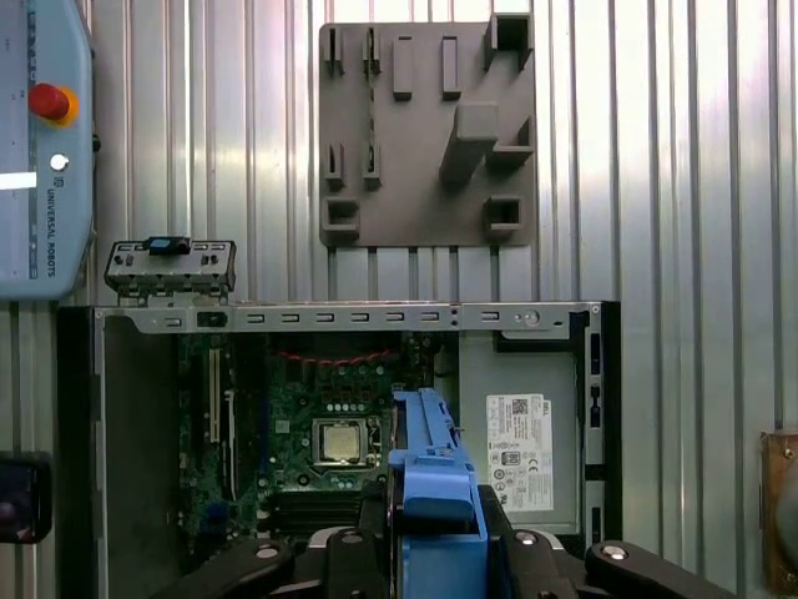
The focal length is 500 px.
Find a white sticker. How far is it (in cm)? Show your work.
Position in the image: (519, 418)
Endpoints: (518, 394), (522, 510)
Apparent size = √((522 − 518)² + (510 − 394)²) = 116 px
True size ≈ 7.7 cm
Distance = focal length × true size ÷ apparent size = 500 × 7.7 ÷ 116 = 33.2 cm
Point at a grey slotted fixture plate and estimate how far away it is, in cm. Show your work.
Position in the image: (428, 71)
Endpoints: (425, 24), (428, 245)
Apparent size = √((428 − 425)² + (245 − 24)²) = 221 px
True size ≈ 21.3 cm
Distance = focal length × true size ÷ apparent size = 500 × 21.3 ÷ 221 = 48.2 cm
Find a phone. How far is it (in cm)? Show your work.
Position in the image: (26, 477)
Endpoints: (26, 458), (26, 543)
Apparent size = 543 − 458 = 85 px
True size ≈ 8.1 cm
Distance = focal length × true size ÷ apparent size = 500 × 8.1 ÷ 85 = 47.6 cm
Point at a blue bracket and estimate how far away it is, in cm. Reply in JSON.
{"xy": [444, 564], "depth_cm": 11.7}
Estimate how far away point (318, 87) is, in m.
0.481
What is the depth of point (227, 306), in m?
0.313
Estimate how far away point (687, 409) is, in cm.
48.3
